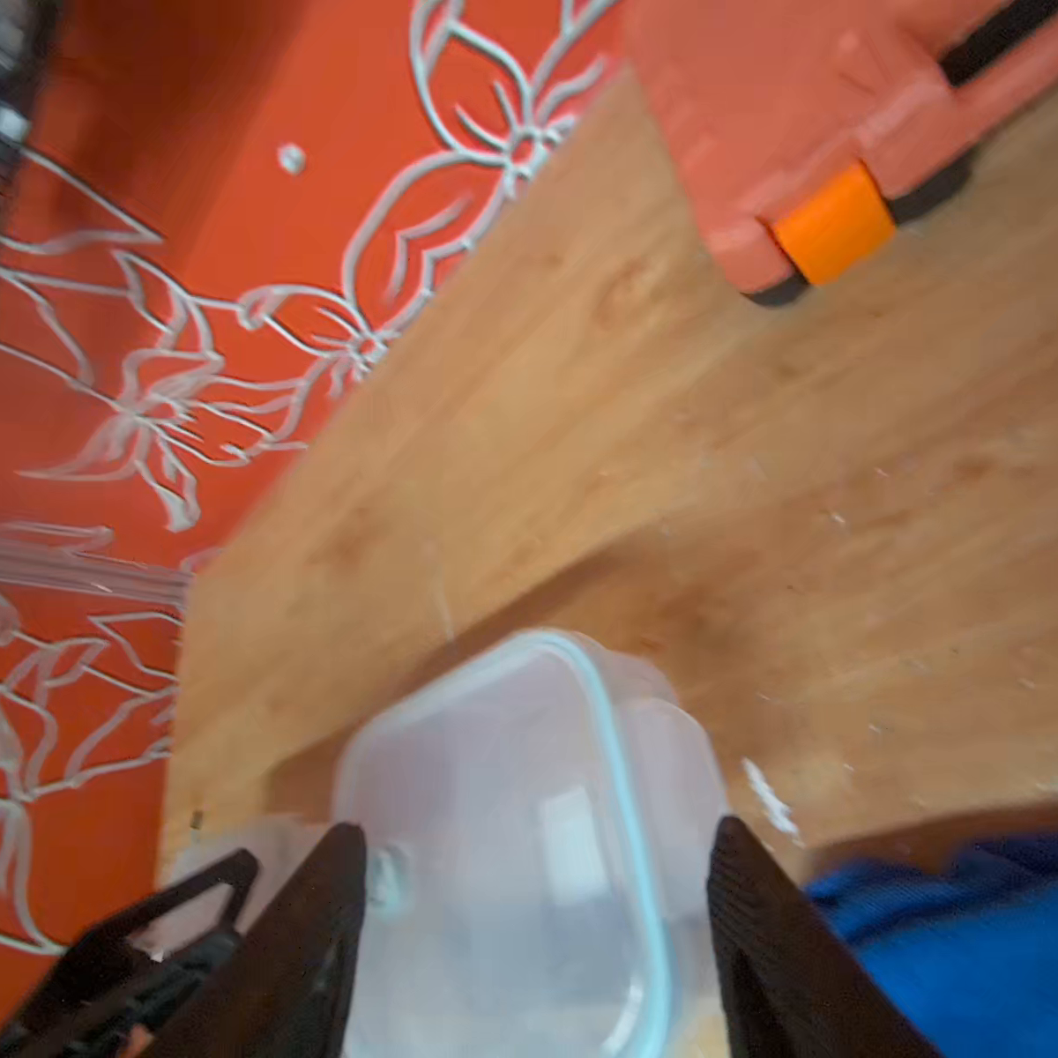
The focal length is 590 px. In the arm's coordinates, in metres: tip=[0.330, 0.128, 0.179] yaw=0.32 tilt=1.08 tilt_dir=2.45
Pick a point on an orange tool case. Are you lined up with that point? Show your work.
Orange tool case: pixel (823, 108)
Where the gripper would land if lowered straight down: (884, 812)
Error right in the image ≈ 0.041 m, after correcting for the viewing angle (in raw pixels, the point is left of the landing spot)
Error up in the image ≈ 0.230 m
Image right, in the arm's axes = (cos(yaw), sin(yaw)) = (cos(0.32), sin(0.32)) = (0.949, 0.315)
Image up, in the arm's axes = (-sin(yaw), cos(yaw)) = (-0.315, 0.949)
Move = error right × image right + error up × image up = 0.041 × (0.949, 0.315) + 0.230 × (-0.315, 0.949) = (-0.034, 0.231) m
Target = tip + move = (0.330, 0.128) + (-0.034, 0.231) = (0.296, 0.359) m
Length of the move = √((-0.034)² + 0.231²) = 0.233 m
Lined up (within 0.02 m)? 0.233 ≥ 0.02, so no
